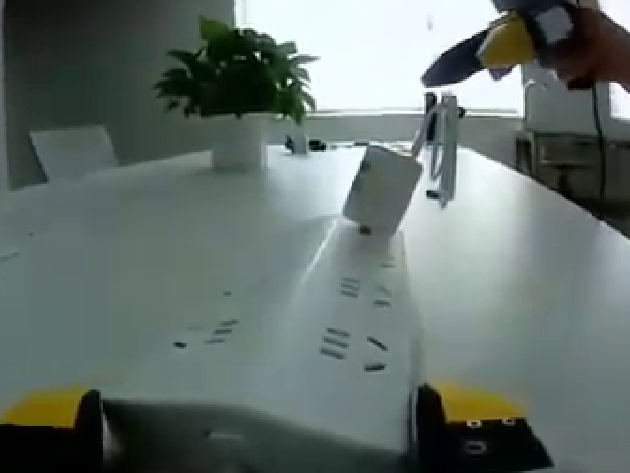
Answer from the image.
Q1. Which object lies further away from the lens, point 51,411 or point 244,203?
[1] point 244,203
[2] point 51,411
A1. 1

Q2. Which object lies further away from the lens, point 417,205 or point 79,55?
[1] point 417,205
[2] point 79,55
A2. 2

Q3. Which object lies further away from the lens, point 314,126 or point 452,269?
[1] point 314,126
[2] point 452,269
A3. 1

Q4. Please report the distance between the lens and point 569,335.
[1] 28 inches
[2] 13 inches
[3] 6 inches
[4] 58 inches
A4. 3

Q5. Please give distance of point 79,55 from point 569,335.
[1] 226 inches
[2] 127 inches
A5. 2

